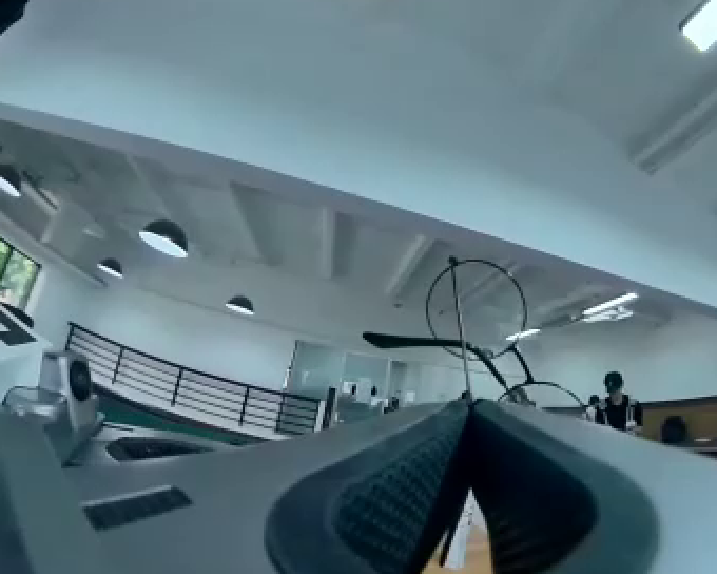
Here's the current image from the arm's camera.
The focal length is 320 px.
Depth to pixel (277, 313), please.
A. 597 centimetres
B. 942 centimetres
C. 378 centimetres

A.

Give an estimate of the distance between pixel (454, 131) and pixel (233, 176).
A. 128 centimetres
B. 198 centimetres

A.

What is the distance between the camera and pixel (233, 176)?
A. 165 centimetres
B. 304 centimetres
C. 560 centimetres

A.

What is the depth value of pixel (431, 136)?
A. 37 centimetres
B. 80 centimetres
C. 170 centimetres
D. 18 centimetres

C.

how about pixel (454, 131), is it farther than 300 centimetres from the camera
A. Yes
B. No

B.

distance pixel (460, 144) and pixel (277, 313)
A. 969 centimetres
B. 490 centimetres

B.

please estimate depth for pixel (458, 224)
A. 45 centimetres
B. 83 centimetres
C. 287 centimetres
D. 155 centimetres

D.

Give me the depth of pixel (460, 144).
A. 171 centimetres
B. 294 centimetres
C. 100 centimetres

A.

